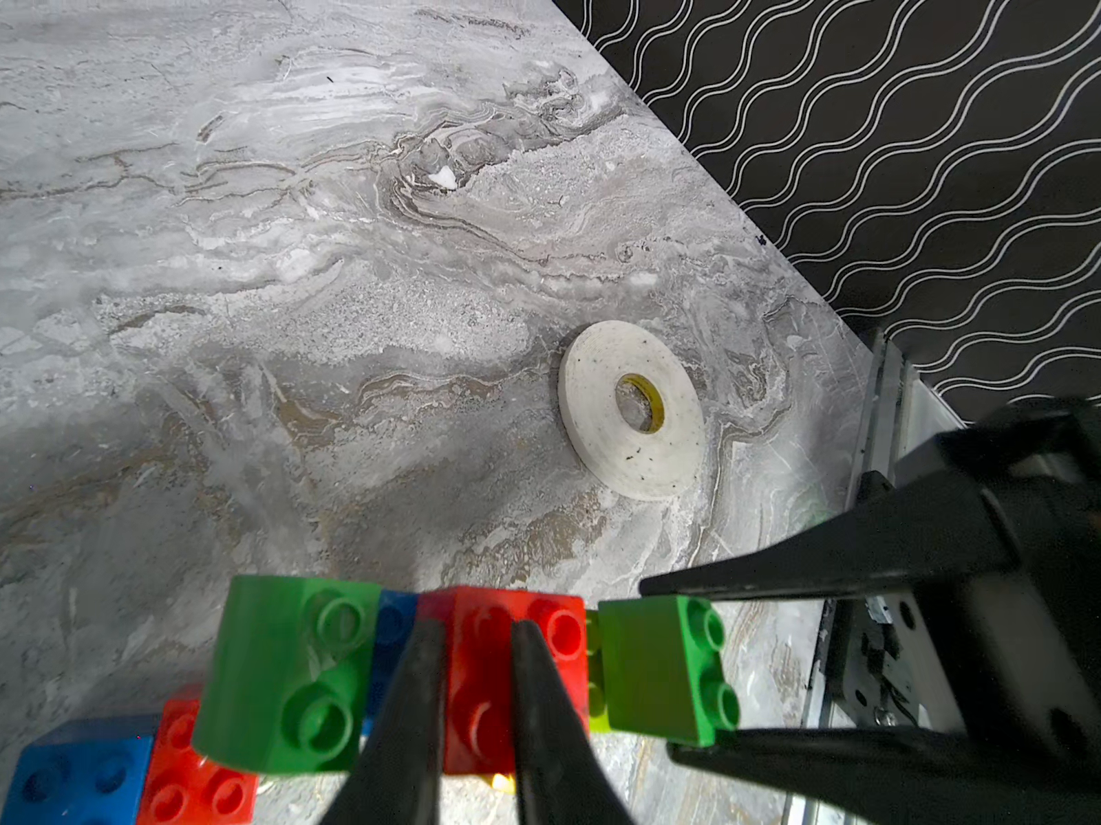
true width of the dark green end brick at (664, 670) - 3.1 cm
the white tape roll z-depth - 32.4 cm
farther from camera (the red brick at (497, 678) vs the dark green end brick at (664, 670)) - the dark green end brick
